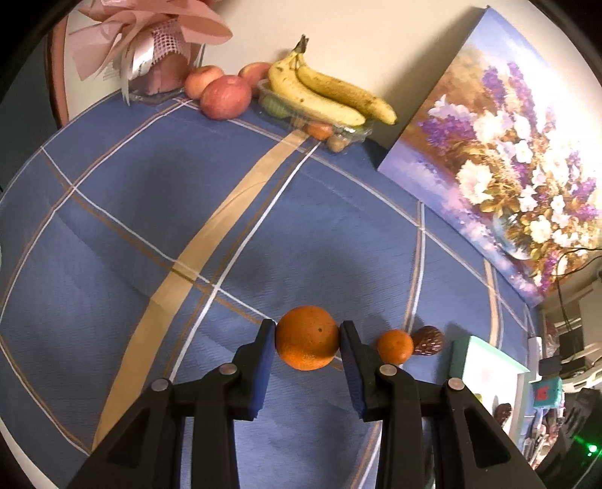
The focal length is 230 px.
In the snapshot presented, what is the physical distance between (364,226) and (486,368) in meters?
0.30

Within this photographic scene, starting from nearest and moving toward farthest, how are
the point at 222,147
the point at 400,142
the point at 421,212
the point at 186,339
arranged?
the point at 186,339 → the point at 222,147 → the point at 400,142 → the point at 421,212

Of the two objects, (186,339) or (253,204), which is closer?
(186,339)

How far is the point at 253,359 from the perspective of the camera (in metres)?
0.08

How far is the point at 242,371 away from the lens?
0.08 metres

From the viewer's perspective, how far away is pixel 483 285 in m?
0.32

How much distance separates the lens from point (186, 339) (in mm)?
158

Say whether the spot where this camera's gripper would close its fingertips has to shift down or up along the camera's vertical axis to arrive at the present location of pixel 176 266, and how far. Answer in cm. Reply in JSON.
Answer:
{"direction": "up", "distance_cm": 3.3}

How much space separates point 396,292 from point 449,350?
0.379 ft

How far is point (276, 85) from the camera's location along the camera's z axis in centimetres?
25.6

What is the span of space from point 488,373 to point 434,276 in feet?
0.64

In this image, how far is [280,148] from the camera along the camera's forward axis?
0.926ft

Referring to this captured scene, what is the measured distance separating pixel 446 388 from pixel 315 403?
13.7cm

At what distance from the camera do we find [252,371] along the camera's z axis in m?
0.07

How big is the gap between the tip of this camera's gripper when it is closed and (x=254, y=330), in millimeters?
67

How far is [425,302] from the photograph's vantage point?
0.838ft

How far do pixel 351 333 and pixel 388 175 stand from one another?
0.32 meters

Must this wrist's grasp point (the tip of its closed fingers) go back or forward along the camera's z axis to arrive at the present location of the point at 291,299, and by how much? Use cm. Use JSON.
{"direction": "forward", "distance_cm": 7.2}

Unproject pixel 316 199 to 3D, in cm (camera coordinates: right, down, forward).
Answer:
(1.4, -7.5, 26.2)

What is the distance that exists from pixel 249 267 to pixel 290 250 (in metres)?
0.04

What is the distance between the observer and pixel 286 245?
0.22 m

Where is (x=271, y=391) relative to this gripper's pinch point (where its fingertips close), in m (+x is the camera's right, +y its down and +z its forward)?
(-0.026, 0.067, 0.033)

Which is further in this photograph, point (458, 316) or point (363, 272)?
point (458, 316)

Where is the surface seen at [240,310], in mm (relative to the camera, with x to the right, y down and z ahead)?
(-53, 38, 184)

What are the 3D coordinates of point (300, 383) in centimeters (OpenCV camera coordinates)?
(-0.3, 9.9, 17.4)

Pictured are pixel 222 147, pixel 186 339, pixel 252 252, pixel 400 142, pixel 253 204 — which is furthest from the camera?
pixel 400 142

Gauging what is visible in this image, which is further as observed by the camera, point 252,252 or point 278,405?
point 252,252
